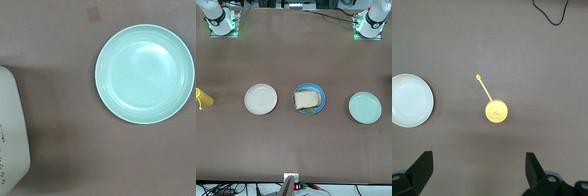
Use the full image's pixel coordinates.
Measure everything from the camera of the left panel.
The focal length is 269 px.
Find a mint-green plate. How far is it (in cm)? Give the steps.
Pixel: (145, 73)
Edge pixels: (144, 24), (144, 124)
Size in pixels = 124 - 24 = 100 px
Real size ≈ 20.1 cm
Depth = focal length * real size / size in pixels = 269 * 20.1 / 100 = 54.1 cm
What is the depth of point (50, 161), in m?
0.587
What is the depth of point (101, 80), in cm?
54.5
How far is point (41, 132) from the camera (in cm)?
57.9
